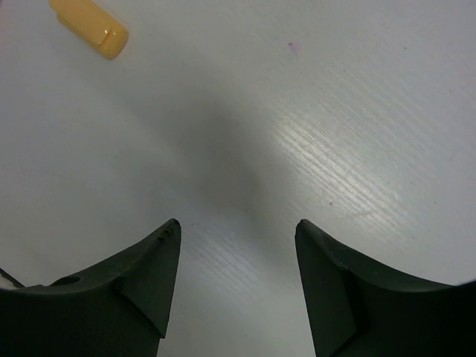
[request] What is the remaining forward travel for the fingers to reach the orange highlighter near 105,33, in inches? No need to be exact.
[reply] 4
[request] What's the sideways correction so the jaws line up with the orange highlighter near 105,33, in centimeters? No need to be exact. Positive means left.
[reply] +8
